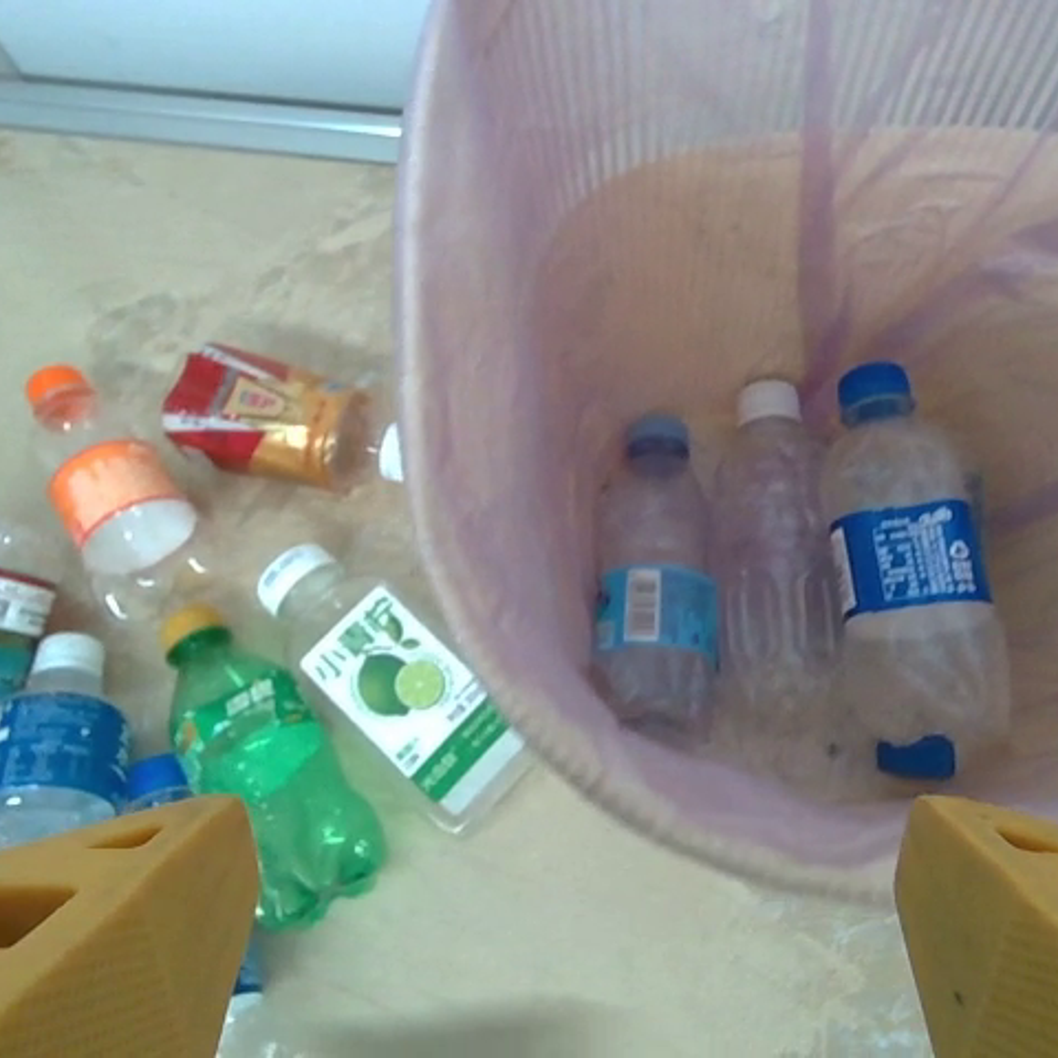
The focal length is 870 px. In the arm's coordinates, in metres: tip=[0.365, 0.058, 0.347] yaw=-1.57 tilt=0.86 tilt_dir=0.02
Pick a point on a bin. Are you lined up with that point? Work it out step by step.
Bin: pixel (448, 508)
Spot straight below the gripper: (601, 873)
Error right in the picture: about -0.024 m
Error up in the picture: about 0.055 m
Picture right, in the arm's axes = (cos(yaw), sin(yaw)) = (cos(-1.57), sin(-1.57)) = (0.001, -1.000)
Picture up, in the arm's axes = (-sin(yaw), cos(yaw)) = (1.000, 0.001)
Move = error right * picture right + error up * picture up = -0.024 * (0.001, -1.000) + 0.055 * (1.000, 0.001) = (0.055, 0.024) m
New position = tip + move = (0.365, 0.058) + (0.055, 0.024) = (0.420, 0.082) m
Length of the move = sqrt(0.055^2 + 0.024^2) = 0.060 m
Lined up (within 0.02 m)? 0.060 >= 0.02, so no
